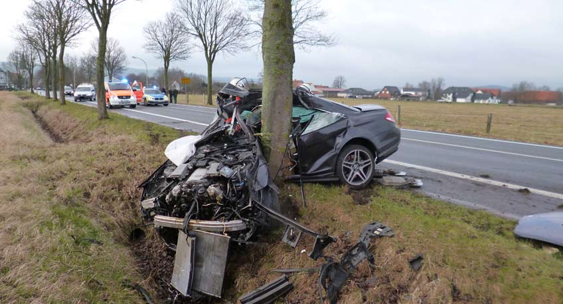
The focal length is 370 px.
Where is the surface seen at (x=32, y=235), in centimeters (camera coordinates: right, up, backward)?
(-265, -88, -389)

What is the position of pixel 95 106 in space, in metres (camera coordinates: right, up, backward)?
(-13.33, 3.28, -26.17)

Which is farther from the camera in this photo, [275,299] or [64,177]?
[64,177]

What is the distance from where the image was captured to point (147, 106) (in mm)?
26297

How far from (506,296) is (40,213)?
499 cm

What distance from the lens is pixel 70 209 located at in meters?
4.94

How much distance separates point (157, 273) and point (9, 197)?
2441 millimetres

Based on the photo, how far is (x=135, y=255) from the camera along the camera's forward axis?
15.5 ft

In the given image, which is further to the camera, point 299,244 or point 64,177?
point 64,177

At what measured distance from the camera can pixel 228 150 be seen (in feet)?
15.6

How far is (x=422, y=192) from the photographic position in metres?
5.50

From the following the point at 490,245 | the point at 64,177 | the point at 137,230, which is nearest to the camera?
the point at 490,245

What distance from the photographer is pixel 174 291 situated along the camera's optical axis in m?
3.88

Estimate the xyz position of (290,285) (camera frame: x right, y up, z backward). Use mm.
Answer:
(84, -1254, -3436)

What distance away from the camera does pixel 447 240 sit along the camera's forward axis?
3.52m

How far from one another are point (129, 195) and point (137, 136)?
167 inches

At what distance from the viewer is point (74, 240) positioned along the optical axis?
4086mm

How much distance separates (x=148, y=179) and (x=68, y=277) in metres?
1.47

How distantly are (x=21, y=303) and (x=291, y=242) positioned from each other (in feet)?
7.49

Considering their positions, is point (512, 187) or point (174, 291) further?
point (512, 187)

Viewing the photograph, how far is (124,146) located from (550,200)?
8297 millimetres

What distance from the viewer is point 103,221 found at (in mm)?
5070

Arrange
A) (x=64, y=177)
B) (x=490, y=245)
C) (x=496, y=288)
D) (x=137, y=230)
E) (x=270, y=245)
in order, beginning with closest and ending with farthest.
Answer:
(x=496, y=288) → (x=490, y=245) → (x=270, y=245) → (x=137, y=230) → (x=64, y=177)
